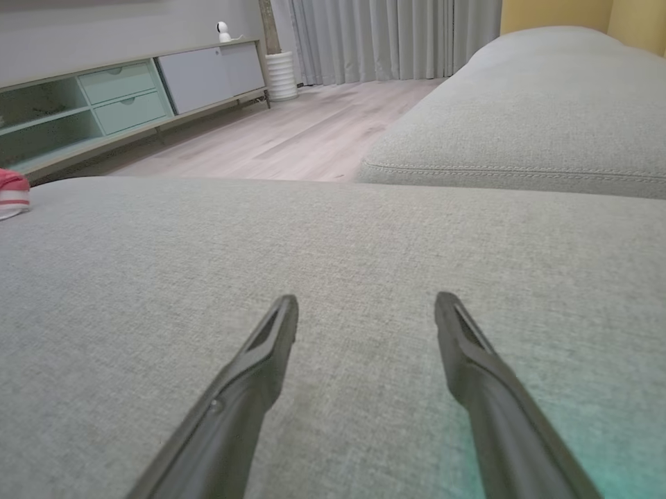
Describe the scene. The view is of a living room from just above a grey fabric seat, with two dark gripper fingers in the foreground. A long, low cabinet with pale green drawers stands along the left wall, and a potted plant and grey curtains are at the back. A red and white item lies at the left edge, and yellow upholstery shows at the upper right.
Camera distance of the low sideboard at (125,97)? about 1944 mm
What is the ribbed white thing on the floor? It is a planter pot with a trunk rising from it.
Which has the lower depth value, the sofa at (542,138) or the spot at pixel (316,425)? the spot at pixel (316,425)
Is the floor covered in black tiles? No, the floor looks like pale, pinkish wood planks.
